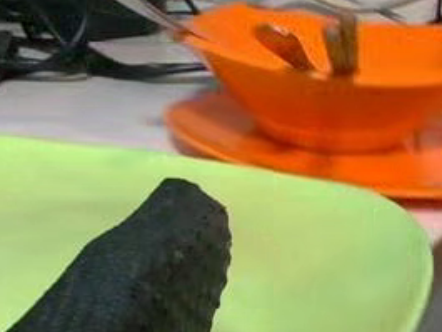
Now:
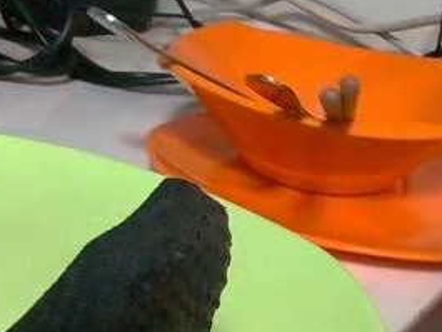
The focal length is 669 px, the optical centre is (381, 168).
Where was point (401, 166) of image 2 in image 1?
[409, 117]
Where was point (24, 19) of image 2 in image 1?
[42, 23]
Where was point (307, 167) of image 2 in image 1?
[319, 126]
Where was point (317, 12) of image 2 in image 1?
out of view
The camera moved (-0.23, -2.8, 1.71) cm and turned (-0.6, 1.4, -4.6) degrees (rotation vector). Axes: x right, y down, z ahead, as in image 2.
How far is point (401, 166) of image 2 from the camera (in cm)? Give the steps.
Same point in image 1: (409, 117)
Lens distortion: small
With the camera's turn undone = (409, 117) rotated by (0.6, -1.4, 4.6) degrees = (397, 112)
Shift in y = 112 - 166 = -54 px
Pixels from centre = 112 - 168 = -56 px
Depth = (focal length * move down - pixels from centre * move ahead) / shift = (669 * (-2.8) - (-56) * 1.71) / (-54) = (-1873.2 - (-95.76)) / (-54) = -1777.44 / (-54) = 32.9 cm
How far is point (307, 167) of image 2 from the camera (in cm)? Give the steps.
Same point in image 1: (319, 126)
Lens distortion: small
With the camera's turn undone = (319, 126) rotated by (0.6, -1.4, 4.6) degrees = (306, 113)
Shift in y = 113 - 167 = -54 px
Pixels from centre = 113 - 168 = -55 px
Depth = (focal length * move down - pixels from centre * move ahead) / shift = (669 * (-2.8) - (-55) * 1.71) / (-54) = (-1873.2 - (-94.05)) / (-54) = -1779.15 / (-54) = 32.9 cm
